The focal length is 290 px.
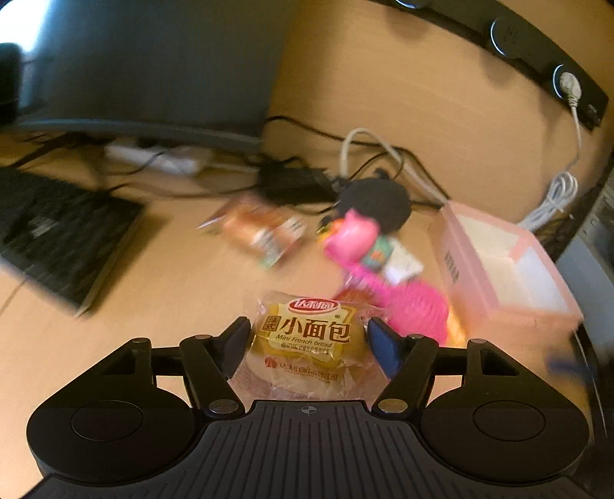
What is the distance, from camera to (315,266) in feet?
1.038

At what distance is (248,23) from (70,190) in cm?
25.8

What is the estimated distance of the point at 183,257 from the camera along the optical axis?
0.278m

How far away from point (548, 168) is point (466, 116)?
20.4cm

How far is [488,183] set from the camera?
0.415 meters

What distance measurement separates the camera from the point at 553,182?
365 millimetres

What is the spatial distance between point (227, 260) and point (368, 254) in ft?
0.477

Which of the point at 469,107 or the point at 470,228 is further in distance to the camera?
the point at 470,228

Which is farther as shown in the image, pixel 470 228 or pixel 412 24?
pixel 470 228

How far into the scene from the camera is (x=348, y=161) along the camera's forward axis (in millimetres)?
425

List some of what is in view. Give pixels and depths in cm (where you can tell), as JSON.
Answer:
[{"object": "keyboard", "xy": [58, 234]}, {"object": "pink pig toy", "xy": [351, 236], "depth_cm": 28.4}, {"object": "open pink box", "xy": [499, 269], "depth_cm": 40.8}, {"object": "power strip", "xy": [161, 159], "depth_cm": 36.9}, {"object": "pink basket", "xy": [415, 307], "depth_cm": 25.6}, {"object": "monitor", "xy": [134, 65], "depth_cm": 21.9}]

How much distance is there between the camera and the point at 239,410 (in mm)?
61

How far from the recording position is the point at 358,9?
0.894 feet

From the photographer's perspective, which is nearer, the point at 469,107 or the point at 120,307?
the point at 120,307

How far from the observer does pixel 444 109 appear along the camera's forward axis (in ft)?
1.151

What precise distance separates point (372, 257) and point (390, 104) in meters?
0.231

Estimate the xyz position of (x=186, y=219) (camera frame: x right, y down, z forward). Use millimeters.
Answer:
(-147, -43, 321)

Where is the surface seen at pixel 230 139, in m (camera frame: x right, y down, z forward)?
(-0.081, -0.118, 0.270)
